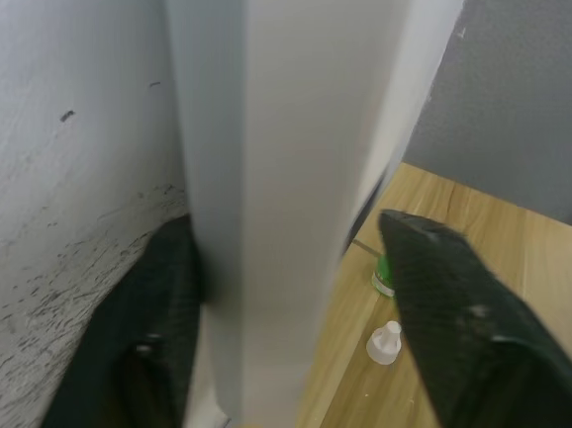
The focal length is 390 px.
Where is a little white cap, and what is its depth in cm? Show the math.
Pixel: (385, 344)
Opposite edges: (373, 334), (400, 349)
Apparent size = √((400 - 373)² + (349 - 334)²) = 31 px
Physical size ≈ 2.7 cm
Depth = focal length · physical size / apparent size = 390 · 2.7 / 31 = 34.0 cm
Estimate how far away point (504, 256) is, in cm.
47.1
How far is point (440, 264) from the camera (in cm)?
7.1
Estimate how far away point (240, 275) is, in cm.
7.7
